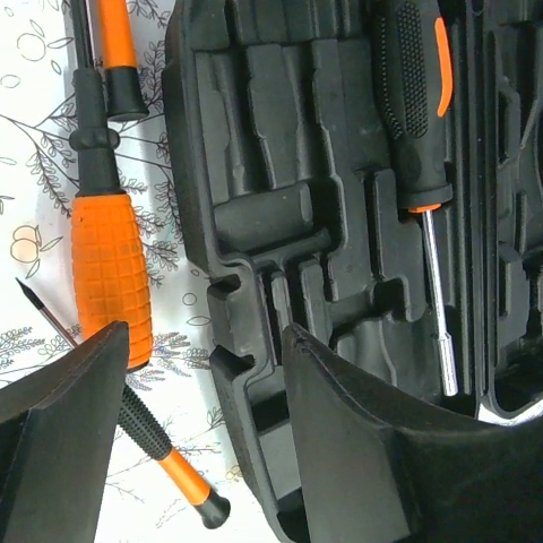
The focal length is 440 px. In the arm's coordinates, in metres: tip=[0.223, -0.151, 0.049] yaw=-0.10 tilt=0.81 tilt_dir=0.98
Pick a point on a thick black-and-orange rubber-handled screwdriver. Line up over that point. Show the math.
Thick black-and-orange rubber-handled screwdriver: at (411, 50)
Going straight down, the gripper lands at: (161, 306)
Offset right in the picture ≈ 0.100 m
Offset up in the picture ≈ 0.106 m
Picture right, in the arm's axes = (cos(yaw), sin(yaw)) = (cos(-0.10), sin(-0.10)) = (0.995, -0.100)
Picture up, in the arm's axes = (-sin(yaw), cos(yaw)) = (0.100, 0.995)
Move = offset right × picture right + offset up × picture up = 0.100 × (0.995, -0.100) + 0.106 × (0.100, 0.995) = (0.110, 0.095) m
Target = tip + move = (0.223, -0.151) + (0.110, 0.095) = (0.333, -0.056) m
Distance to move = √(0.110² + 0.095²) = 0.145 m
Lined up before the move (within 0.02 m)? 0.145 ≥ 0.02, so no
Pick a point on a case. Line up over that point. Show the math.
Case: at (295, 229)
Going straight down, the gripper lands at: (161, 306)
Offset right in the picture ≈ 0.057 m
Offset up in the picture ≈ 0.031 m
Picture right, in the arm's axes = (cos(yaw), sin(yaw)) = (cos(-0.10), sin(-0.10)) = (0.995, -0.100)
Picture up, in the arm's axes = (-sin(yaw), cos(yaw)) = (0.100, 0.995)
Move = offset right × picture right + offset up × picture up = 0.057 × (0.995, -0.100) + 0.031 × (0.100, 0.995) = (0.060, 0.025) m
Target = tip + move = (0.223, -0.151) + (0.060, 0.025) = (0.283, -0.126) m
Distance to move = √(0.060² + 0.025²) = 0.065 m
Lined up before the move (within 0.02 m)? 0.065 ≥ 0.02, so no
